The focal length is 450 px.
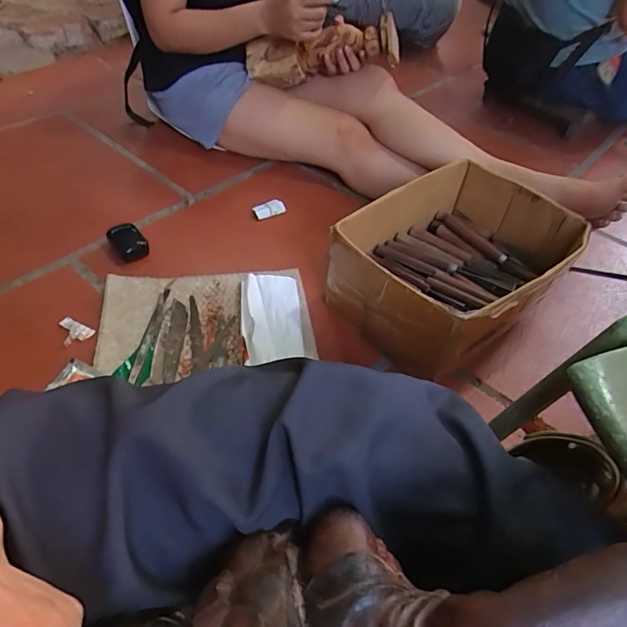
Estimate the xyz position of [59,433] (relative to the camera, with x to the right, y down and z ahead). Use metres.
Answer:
(-0.163, 0.077, 0.290)

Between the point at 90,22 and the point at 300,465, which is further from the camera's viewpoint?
the point at 90,22

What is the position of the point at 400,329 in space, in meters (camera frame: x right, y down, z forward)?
(0.113, 0.020, 0.587)

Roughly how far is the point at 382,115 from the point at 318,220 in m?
0.27

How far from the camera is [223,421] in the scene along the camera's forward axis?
0.30 m

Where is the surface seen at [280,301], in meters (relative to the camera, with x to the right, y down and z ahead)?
(-0.051, -0.018, 0.692)

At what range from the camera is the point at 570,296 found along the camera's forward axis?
0.74m

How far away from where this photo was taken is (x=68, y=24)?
1.30 m

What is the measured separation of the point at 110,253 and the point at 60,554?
1.995ft

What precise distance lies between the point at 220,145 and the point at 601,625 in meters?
1.00

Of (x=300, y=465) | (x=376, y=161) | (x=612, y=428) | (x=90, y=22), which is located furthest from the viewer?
(x=90, y=22)

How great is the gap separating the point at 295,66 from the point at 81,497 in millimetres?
868

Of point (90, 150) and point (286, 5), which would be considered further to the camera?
point (90, 150)

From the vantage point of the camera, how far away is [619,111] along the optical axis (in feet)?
3.54

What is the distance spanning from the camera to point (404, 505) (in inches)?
11.96

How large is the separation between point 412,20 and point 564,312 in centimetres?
107.7

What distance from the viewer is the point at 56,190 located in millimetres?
917

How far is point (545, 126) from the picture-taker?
112.0 centimetres

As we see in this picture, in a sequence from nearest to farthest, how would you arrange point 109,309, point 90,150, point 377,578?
point 377,578, point 109,309, point 90,150

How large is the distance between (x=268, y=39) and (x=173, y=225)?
39.2 centimetres

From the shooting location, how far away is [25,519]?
25.6 centimetres

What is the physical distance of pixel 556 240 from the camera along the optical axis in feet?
2.22

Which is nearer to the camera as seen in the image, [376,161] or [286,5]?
[286,5]
